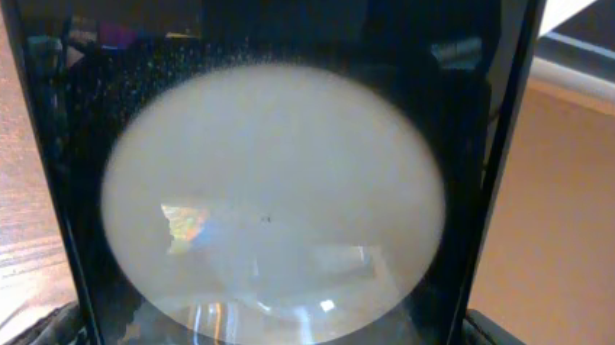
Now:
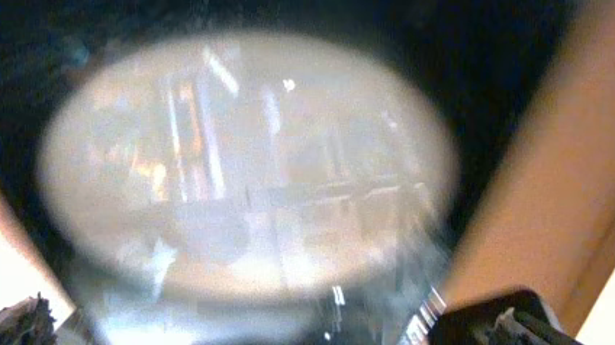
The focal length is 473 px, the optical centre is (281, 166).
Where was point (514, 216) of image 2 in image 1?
[550, 330]
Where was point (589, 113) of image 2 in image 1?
[611, 236]
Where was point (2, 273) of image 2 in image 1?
out of view
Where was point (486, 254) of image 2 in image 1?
out of view
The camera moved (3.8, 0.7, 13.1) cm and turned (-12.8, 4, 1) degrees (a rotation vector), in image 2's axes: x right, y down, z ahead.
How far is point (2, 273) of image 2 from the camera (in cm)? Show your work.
Match in image 1: out of view, so can't triangulate
Depth: about 47.7 cm
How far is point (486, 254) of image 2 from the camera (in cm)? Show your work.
Match in image 1: out of view, so can't triangulate
Depth: about 79.1 cm
